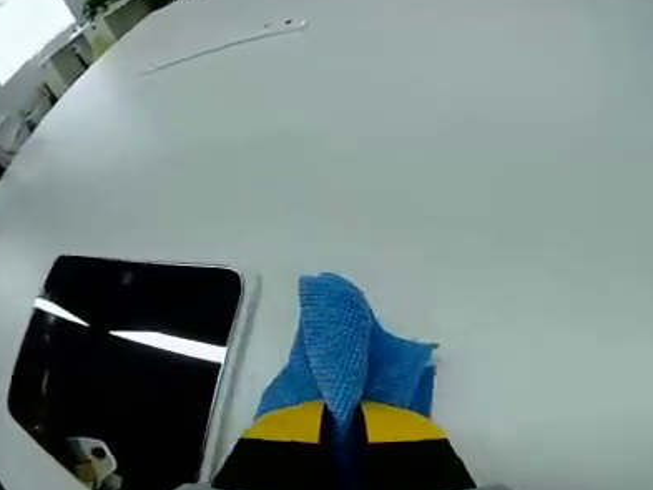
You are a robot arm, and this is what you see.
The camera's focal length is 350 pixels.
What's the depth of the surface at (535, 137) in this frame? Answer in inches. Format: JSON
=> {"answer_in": 7.6}
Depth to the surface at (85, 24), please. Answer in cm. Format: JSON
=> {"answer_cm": 288.5}
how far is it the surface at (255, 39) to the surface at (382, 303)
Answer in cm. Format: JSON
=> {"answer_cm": 40.7}
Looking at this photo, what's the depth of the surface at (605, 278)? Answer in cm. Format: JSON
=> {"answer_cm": 13.4}
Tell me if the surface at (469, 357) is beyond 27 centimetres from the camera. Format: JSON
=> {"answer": false}
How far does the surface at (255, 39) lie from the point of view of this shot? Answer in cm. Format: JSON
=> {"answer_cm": 40.4}
